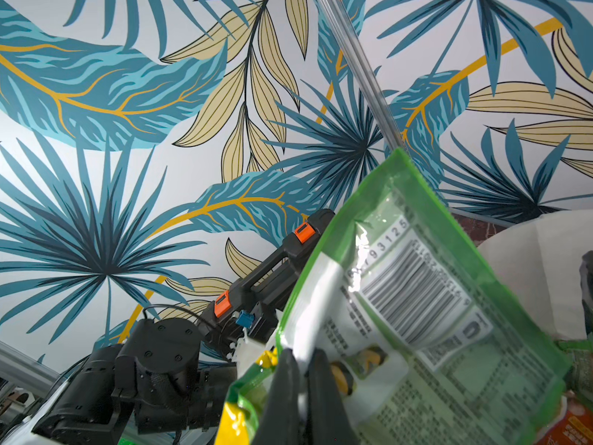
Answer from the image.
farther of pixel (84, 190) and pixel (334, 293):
pixel (84, 190)
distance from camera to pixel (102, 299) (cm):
58.7
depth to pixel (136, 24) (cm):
47.9
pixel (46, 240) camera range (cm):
52.5
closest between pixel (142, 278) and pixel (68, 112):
pixel (68, 112)
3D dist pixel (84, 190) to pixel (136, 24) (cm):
32.0
